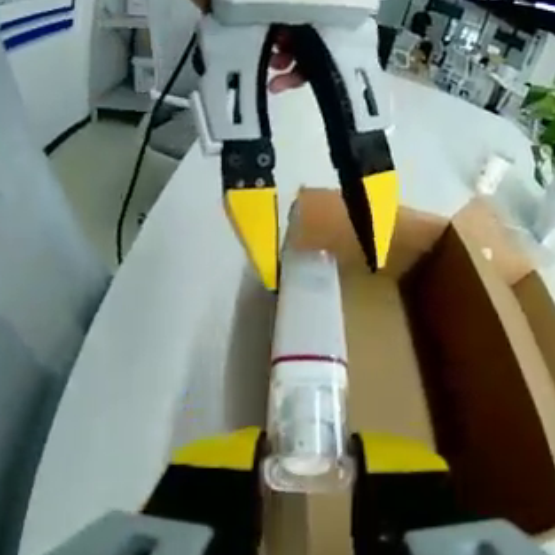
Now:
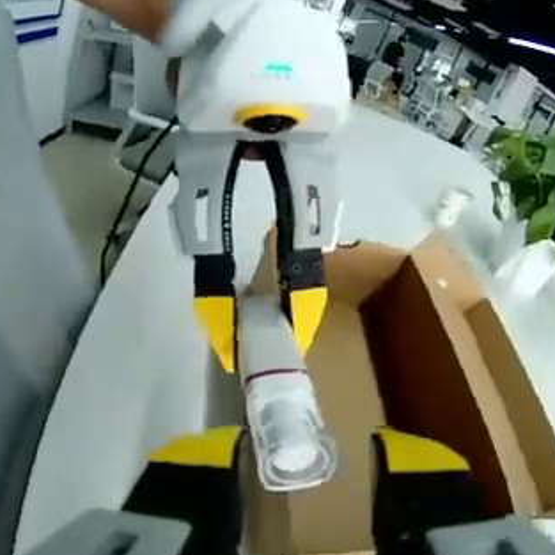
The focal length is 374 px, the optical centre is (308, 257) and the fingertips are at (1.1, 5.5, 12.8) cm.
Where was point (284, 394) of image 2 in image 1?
[309, 386]
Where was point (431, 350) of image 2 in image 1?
[477, 327]
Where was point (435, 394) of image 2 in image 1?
[482, 378]
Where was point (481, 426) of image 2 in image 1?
[533, 415]
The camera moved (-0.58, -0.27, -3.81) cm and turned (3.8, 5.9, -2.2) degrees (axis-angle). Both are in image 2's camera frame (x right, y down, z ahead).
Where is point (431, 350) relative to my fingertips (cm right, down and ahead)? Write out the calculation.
Match in image 1: (477, 327)
Lens distortion: too large to triangulate
Depth by eye: about 31.9 cm
Right of the camera: about 11.2 cm
Down from the camera: about 8.4 cm
Offset = (right, down, depth) - fingertips = (11.2, 8.4, 31.9) - (1.1, 5.5, 12.8) = (10.1, 2.9, 19.1) cm
Is that point where the fingertips would close? no
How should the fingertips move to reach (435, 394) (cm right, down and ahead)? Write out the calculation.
Match in image 1: (482, 378)
Lens distortion: too large to triangulate
Depth by eye: about 29.4 cm
Right of the camera: about 10.9 cm
Down from the camera: about 11.8 cm
Offset = (right, down, depth) - fingertips = (10.9, 11.8, 29.4) - (1.1, 5.5, 12.8) = (9.8, 6.3, 16.6) cm
Is that point where the fingertips would close? no
